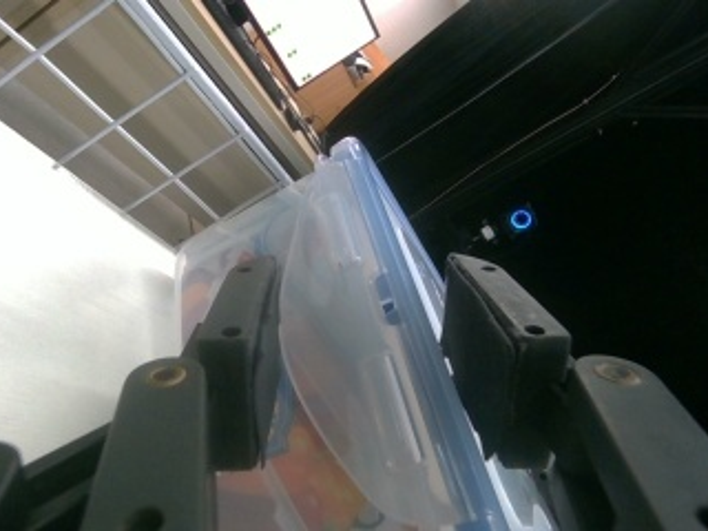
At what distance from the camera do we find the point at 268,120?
4.853 ft

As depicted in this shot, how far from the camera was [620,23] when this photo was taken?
4.048 ft

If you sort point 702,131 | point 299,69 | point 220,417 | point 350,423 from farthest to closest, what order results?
point 299,69, point 702,131, point 350,423, point 220,417

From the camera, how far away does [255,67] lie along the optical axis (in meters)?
1.499

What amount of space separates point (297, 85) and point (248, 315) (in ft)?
6.037

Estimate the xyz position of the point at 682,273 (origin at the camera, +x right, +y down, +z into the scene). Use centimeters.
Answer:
(78.4, 1.9, 120.7)

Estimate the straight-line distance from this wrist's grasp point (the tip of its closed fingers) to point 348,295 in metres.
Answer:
0.002

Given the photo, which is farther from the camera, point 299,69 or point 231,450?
point 299,69

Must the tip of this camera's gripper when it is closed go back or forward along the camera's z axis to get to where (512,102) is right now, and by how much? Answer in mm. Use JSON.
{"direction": "forward", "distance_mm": 1209}

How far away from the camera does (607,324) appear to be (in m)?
1.257

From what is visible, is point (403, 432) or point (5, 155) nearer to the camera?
point (403, 432)

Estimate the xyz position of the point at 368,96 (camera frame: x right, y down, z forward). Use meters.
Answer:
(0.057, -0.720, 2.052)

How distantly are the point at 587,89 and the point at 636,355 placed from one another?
2.282ft

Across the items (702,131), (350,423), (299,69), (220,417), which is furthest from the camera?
(299,69)

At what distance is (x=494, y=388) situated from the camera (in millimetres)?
85

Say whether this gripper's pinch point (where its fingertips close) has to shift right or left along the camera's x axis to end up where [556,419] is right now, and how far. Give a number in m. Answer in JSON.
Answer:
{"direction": "right", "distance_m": 0.031}

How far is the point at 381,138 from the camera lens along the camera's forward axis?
191.3 centimetres

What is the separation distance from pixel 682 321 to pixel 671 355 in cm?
8.3

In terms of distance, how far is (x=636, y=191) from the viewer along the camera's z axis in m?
1.312

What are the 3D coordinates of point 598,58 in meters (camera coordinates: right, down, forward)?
(0.625, -0.532, 1.277)

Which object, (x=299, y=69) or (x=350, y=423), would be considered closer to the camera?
(x=350, y=423)

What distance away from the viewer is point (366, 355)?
10.5 cm

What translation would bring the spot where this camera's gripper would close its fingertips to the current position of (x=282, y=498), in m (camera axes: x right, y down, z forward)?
(-0.018, 0.049, 0.001)

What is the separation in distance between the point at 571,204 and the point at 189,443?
4.882 ft

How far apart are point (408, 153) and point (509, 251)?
41.7 cm

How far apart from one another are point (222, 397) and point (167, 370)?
0.011 m

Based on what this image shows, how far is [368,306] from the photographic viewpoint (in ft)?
0.357
